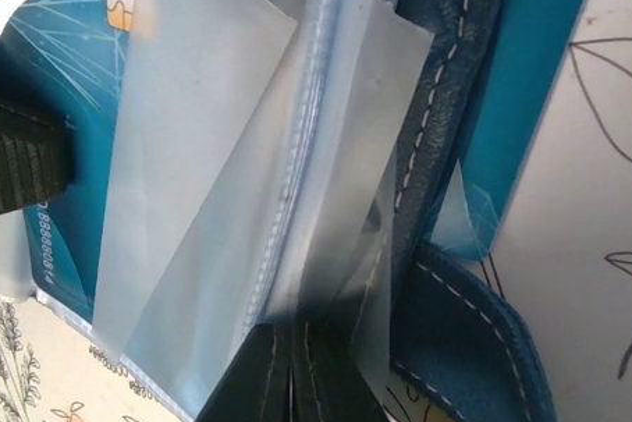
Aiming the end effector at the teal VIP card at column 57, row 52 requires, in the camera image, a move up.
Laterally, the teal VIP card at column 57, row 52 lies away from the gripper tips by 1.6 inches to the left.
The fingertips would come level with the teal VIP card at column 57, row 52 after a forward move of 0.9 inches.
